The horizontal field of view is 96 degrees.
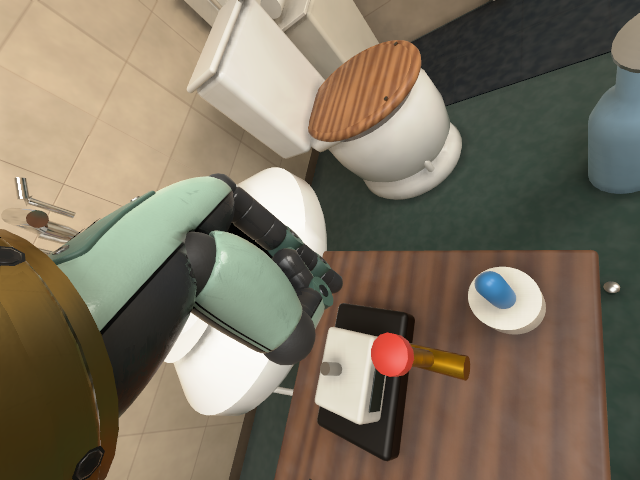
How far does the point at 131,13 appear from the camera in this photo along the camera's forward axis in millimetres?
1270

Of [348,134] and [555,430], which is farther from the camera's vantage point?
[348,134]

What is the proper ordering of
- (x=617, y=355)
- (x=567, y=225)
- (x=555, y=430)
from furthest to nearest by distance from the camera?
(x=567, y=225) → (x=617, y=355) → (x=555, y=430)

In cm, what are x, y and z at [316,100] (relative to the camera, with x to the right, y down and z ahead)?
(-1.6, -65.0, 134.7)

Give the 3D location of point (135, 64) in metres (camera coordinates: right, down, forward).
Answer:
(-0.815, -0.775, 1.276)

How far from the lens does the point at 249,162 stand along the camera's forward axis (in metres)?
1.702

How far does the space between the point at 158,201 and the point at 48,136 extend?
4.641 ft

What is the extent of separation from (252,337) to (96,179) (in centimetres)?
141.7

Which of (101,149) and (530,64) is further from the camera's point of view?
(530,64)

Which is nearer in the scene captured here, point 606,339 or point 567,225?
point 606,339

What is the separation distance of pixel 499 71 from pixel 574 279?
4.989 ft

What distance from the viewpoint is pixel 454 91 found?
5.068ft

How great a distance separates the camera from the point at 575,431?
0.278m

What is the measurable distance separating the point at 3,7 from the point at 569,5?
2240 mm

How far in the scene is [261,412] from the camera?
5.413 feet

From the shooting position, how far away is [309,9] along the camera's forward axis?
132.0 centimetres

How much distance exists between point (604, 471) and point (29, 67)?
5.609 ft

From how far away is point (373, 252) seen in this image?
1.641ft

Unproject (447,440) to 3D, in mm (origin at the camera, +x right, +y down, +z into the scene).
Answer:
(150, 236, 340)

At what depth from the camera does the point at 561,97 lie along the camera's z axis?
47.07 inches

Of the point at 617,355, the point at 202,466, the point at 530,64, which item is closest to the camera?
the point at 617,355

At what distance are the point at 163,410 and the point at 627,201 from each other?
198.5cm

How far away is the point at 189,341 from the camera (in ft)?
1.864
